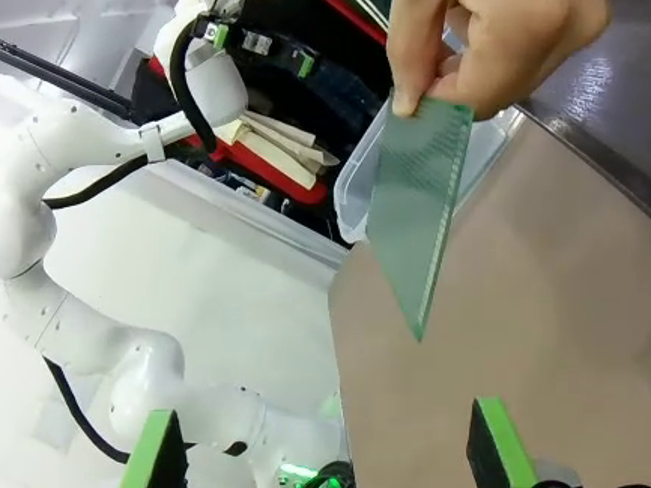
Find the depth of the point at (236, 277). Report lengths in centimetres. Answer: Looks like 190.8 cm.
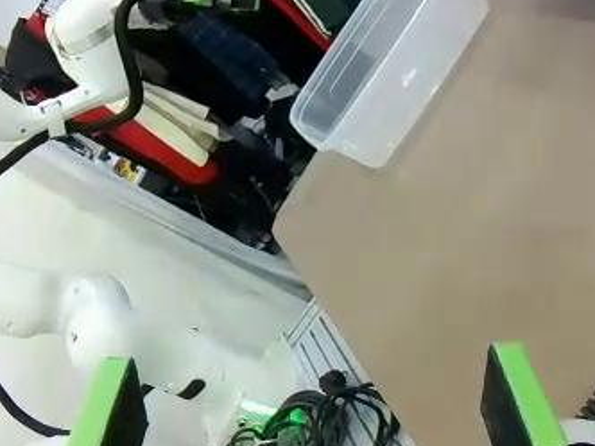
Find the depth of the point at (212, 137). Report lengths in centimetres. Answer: Looks like 212.4 cm.
